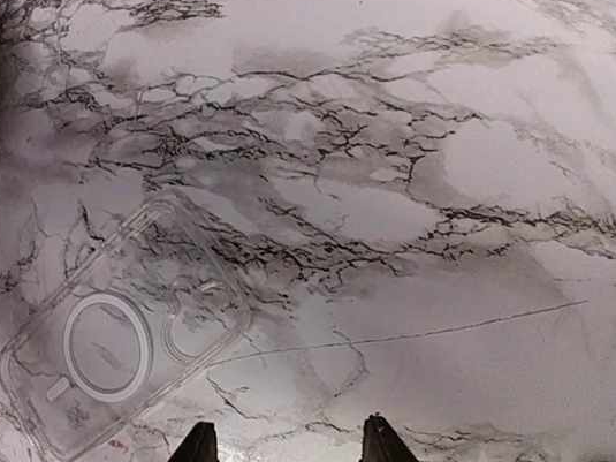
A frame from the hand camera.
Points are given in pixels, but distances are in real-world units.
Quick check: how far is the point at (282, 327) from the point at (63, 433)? Around 13.8 cm
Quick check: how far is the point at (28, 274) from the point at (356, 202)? Around 18.5 cm
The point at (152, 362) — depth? Around 17.0 cm
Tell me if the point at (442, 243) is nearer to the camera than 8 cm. No
